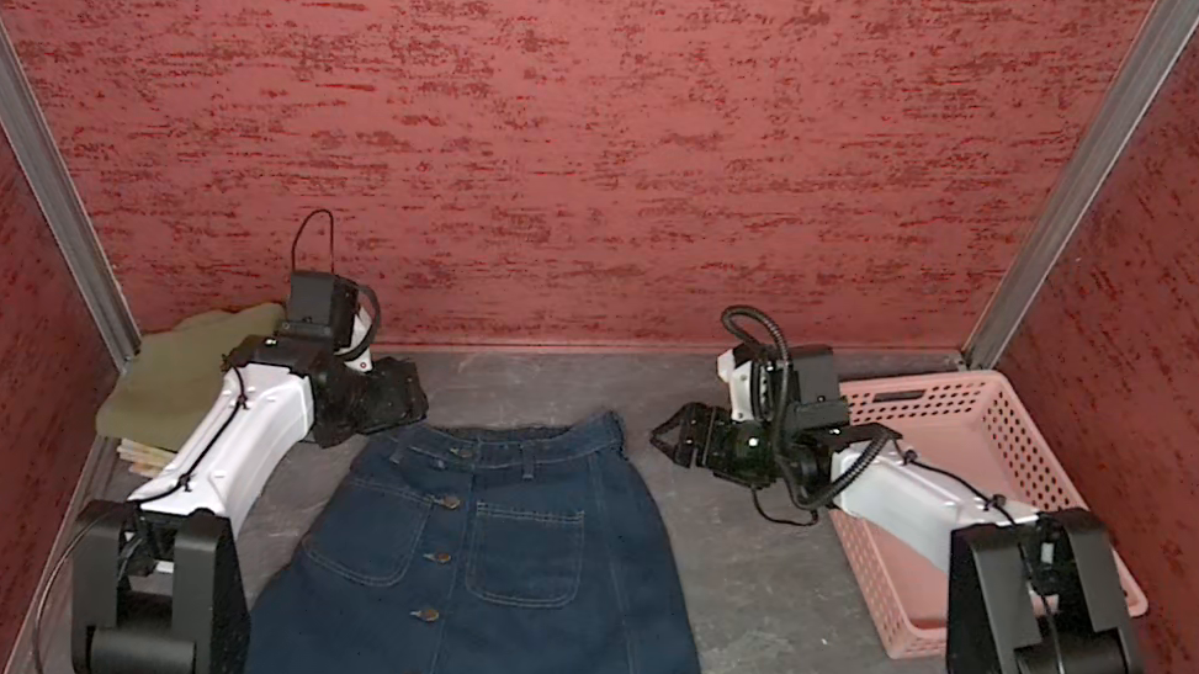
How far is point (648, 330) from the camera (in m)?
1.265
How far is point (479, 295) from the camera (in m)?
1.197
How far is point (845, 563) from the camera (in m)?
1.026
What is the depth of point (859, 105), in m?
0.986
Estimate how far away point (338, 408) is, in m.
0.823
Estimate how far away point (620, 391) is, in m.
1.204
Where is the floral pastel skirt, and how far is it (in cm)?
(131, 449), 109.4 cm
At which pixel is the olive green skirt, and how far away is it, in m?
(168, 377), 1.151 m
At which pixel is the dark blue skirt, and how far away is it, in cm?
(499, 595), 98.6 cm
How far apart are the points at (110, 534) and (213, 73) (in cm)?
62.1
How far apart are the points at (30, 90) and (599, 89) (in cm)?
62.3
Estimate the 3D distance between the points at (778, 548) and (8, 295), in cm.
91.8
